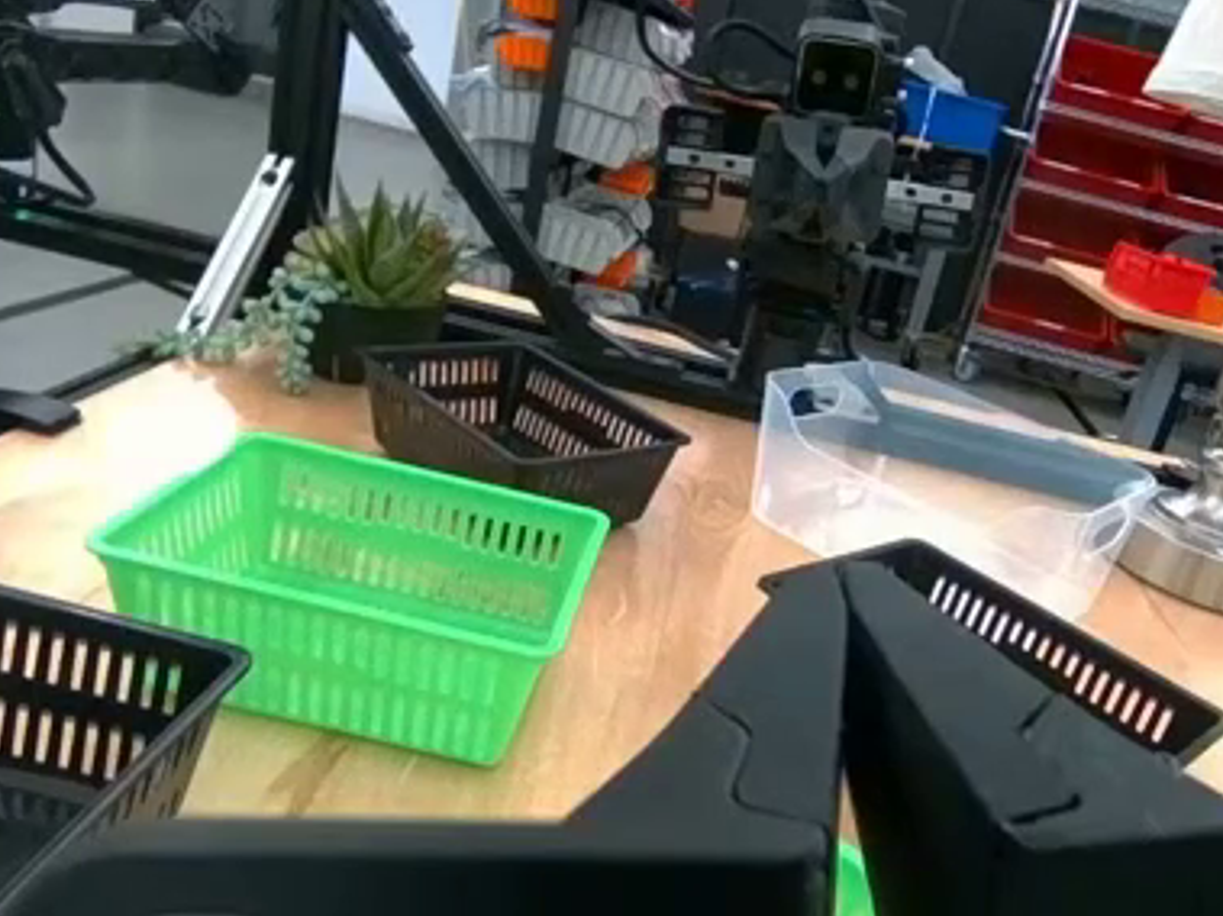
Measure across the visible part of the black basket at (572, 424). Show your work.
Real span ≈ 15.7 cm
Edges: (369, 374), (666, 464)
Span in the image = √((666 − 369)² + (464 − 374)²) = 310 px
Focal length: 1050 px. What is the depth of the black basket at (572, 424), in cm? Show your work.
Depth = focal length × real span / span in the image = 1050 × 15.7 / 310 = 53.2 cm
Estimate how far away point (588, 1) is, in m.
2.556
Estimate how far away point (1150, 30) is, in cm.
423.7
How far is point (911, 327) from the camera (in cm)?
450.0
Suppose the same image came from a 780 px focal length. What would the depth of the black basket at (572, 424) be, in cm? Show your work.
Depth = focal length × real span / span in the image = 780 × 15.7 / 310 = 39.5 cm
